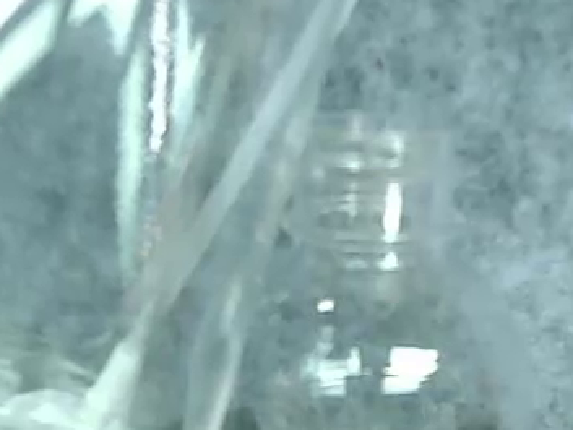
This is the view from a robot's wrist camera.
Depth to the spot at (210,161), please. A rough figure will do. The spot at (210,161) sits about 0.11m away.
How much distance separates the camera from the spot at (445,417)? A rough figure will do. It's 0.12m away.
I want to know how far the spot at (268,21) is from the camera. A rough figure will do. 0.11m or so.
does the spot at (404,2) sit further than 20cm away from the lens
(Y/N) N.
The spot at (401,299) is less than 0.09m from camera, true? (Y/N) N.
